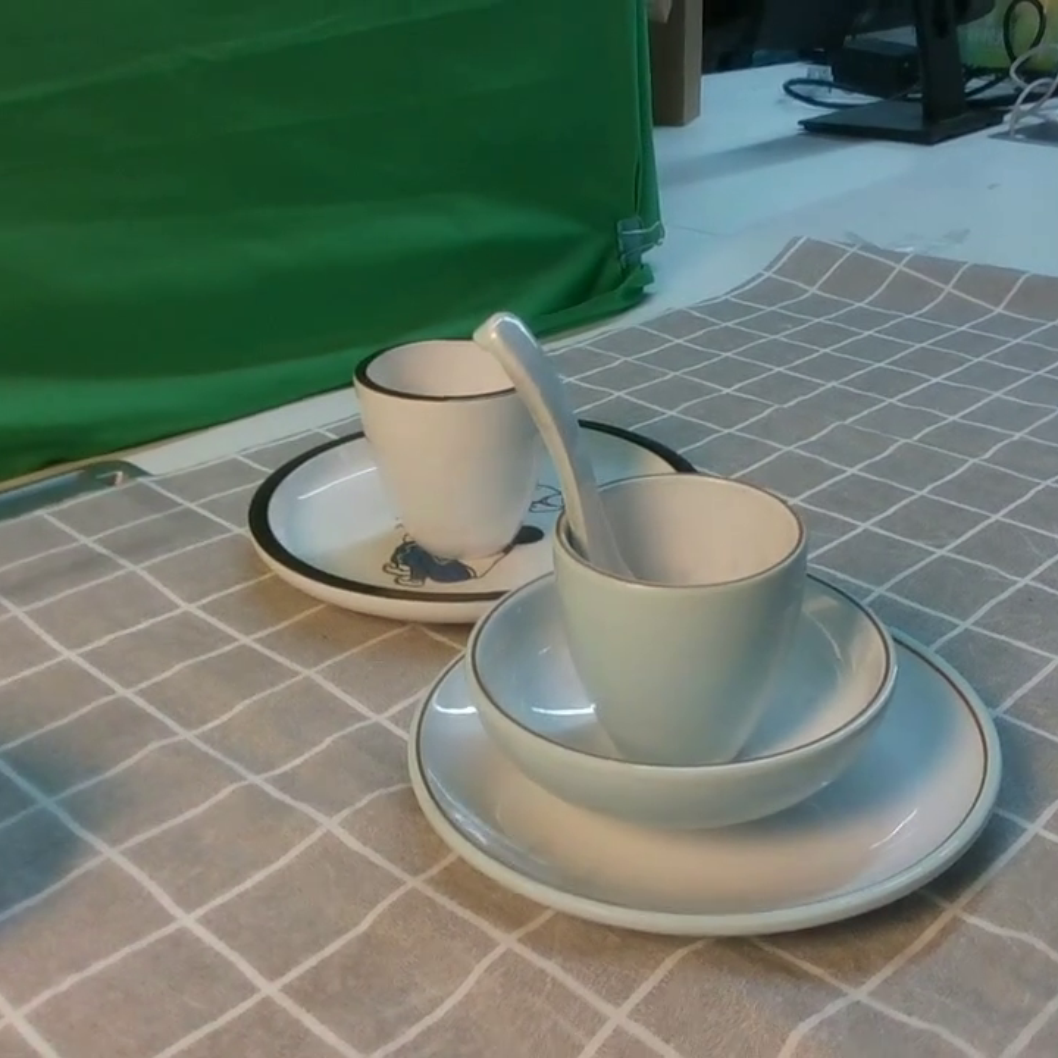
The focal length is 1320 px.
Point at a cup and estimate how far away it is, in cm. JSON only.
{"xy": [682, 634], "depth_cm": 36.1}
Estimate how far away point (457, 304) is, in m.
0.796
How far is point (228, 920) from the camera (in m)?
0.362
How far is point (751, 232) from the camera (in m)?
1.098
